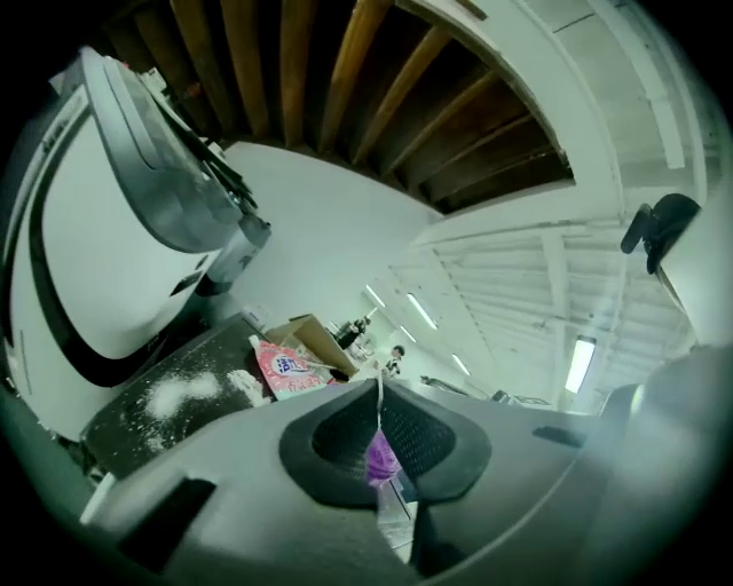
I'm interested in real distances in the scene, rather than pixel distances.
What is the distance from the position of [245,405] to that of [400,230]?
5.456ft

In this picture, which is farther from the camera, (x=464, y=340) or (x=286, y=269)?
(x=464, y=340)

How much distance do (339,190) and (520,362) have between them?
3.921 metres

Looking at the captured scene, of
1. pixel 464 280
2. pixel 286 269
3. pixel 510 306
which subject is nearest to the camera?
pixel 286 269

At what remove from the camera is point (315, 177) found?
122.8 cm

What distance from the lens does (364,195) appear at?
1400mm

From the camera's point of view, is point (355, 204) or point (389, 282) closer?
point (355, 204)

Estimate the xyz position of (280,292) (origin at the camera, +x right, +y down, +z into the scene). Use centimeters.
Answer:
(-75.7, -0.8, 131.5)

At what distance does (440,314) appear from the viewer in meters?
3.938

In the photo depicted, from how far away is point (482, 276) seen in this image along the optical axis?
80.82 inches

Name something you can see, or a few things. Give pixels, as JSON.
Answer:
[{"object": "handle", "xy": [380, 457]}]

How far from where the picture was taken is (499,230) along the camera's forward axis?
1171mm

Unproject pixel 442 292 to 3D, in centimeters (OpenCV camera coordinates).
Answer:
(131.4, -1.8, 313.8)

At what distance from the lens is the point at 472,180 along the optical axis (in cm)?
105.7

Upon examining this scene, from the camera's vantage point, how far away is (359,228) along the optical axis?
1.449m

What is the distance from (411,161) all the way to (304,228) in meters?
1.016

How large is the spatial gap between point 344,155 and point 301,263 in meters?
0.980

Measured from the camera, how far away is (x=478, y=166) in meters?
0.940
